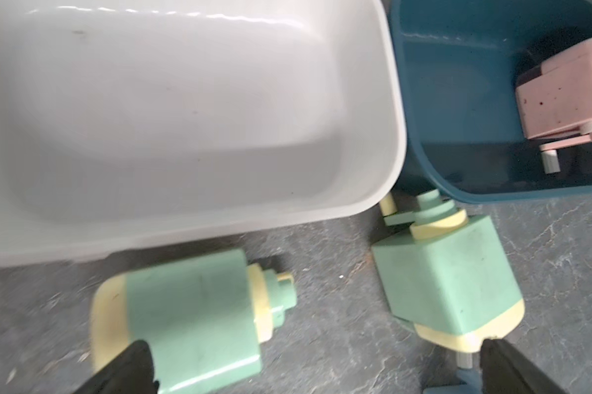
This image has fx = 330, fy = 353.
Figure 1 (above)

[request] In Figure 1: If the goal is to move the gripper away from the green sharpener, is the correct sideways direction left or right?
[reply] right
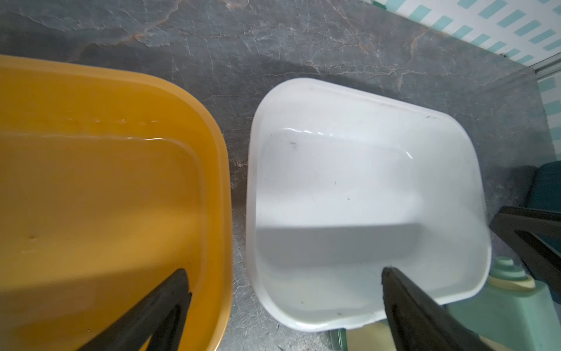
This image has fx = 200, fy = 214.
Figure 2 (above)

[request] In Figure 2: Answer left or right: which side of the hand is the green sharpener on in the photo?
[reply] right
